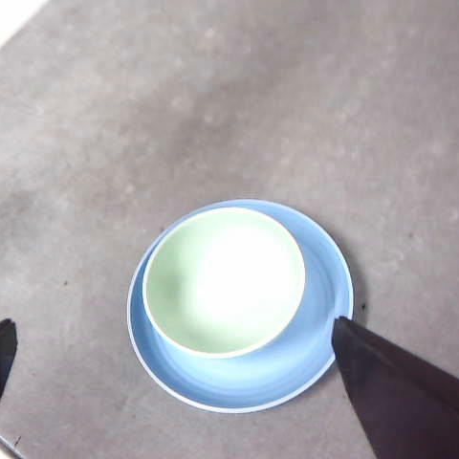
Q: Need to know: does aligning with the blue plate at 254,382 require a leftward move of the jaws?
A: No.
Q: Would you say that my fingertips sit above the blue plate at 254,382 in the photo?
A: Yes.
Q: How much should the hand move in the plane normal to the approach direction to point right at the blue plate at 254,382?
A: Right 6.6 cm, then down 17.6 cm.
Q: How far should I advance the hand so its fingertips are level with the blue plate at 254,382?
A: About 18.3 cm.
